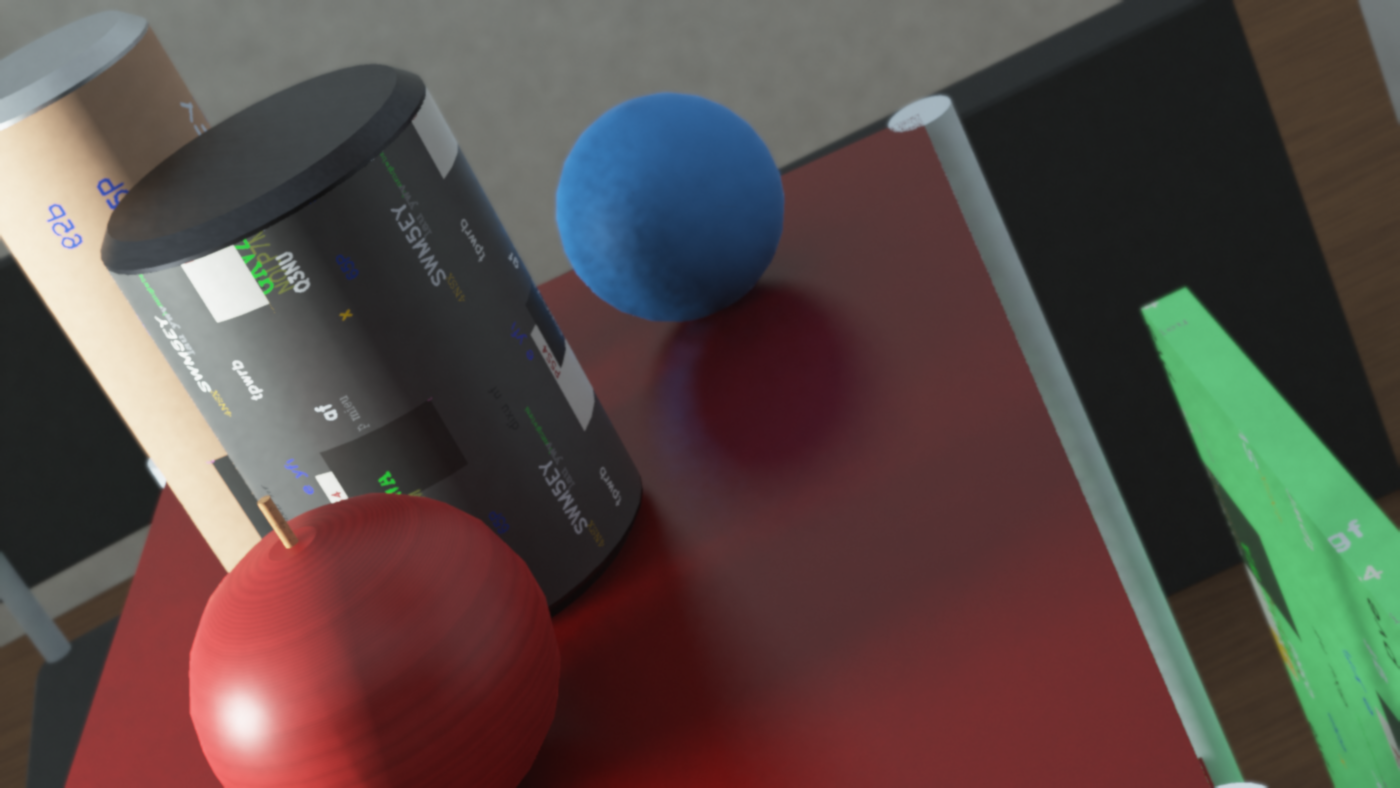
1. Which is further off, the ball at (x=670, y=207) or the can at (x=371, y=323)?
ball
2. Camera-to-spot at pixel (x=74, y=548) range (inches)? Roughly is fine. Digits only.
87
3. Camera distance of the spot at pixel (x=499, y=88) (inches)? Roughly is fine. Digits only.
132
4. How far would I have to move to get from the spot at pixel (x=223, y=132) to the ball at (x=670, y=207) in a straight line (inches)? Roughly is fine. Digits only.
4
